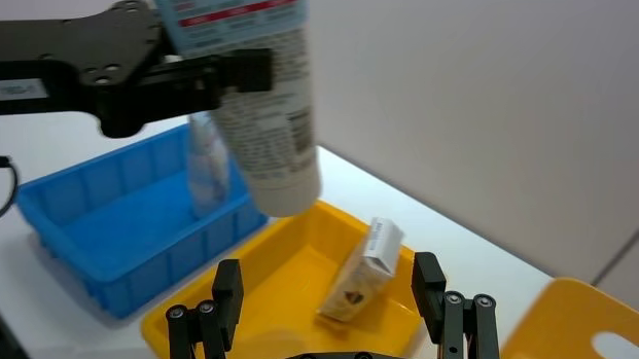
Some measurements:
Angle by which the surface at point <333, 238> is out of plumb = 3°
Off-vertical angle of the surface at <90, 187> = 1°
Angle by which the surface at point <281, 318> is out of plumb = 88°
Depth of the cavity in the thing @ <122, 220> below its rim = 7.2 centimeters
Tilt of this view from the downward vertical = 52°
